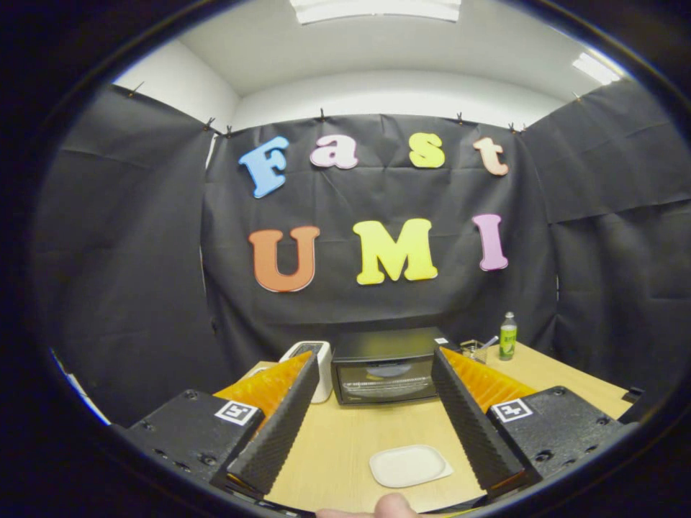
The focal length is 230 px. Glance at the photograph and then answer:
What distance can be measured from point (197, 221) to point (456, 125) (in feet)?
4.893

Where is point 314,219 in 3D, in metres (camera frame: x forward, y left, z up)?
(0.979, 0.137, 0.196)

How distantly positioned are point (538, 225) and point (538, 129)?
2.472ft

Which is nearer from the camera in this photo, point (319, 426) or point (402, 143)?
point (319, 426)

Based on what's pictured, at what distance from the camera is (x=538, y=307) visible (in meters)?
0.860

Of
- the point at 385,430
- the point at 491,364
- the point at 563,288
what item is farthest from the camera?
the point at 563,288

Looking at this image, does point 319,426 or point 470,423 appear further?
point 319,426

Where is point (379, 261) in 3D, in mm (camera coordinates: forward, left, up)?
(962, -142, -12)

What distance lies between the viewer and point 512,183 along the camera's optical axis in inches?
36.91

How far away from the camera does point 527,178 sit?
3.050 feet

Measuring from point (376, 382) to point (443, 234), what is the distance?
2.507ft

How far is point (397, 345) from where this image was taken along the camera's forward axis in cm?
58.9

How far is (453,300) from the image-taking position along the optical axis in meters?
0.913

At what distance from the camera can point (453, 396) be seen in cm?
8.7

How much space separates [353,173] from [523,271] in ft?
3.320

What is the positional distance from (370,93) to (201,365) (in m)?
2.164

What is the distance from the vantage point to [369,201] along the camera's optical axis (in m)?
0.990

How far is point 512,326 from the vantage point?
2.021ft

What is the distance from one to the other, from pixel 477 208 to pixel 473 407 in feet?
3.702

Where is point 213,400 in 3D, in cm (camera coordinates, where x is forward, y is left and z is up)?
(6.7, 6.0, -6.7)

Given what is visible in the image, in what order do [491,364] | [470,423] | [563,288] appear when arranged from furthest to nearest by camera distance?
[563,288]
[491,364]
[470,423]

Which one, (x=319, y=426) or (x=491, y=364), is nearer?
(x=319, y=426)

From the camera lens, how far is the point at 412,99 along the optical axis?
121.0cm
